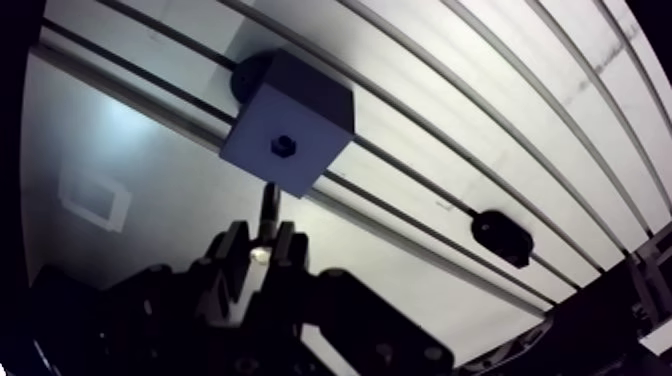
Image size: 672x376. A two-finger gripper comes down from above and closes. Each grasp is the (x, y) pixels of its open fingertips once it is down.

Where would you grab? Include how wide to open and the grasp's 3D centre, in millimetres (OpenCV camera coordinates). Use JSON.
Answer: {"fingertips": [[487, 255], [531, 219]], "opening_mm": 73, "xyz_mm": [212, 47, 423]}

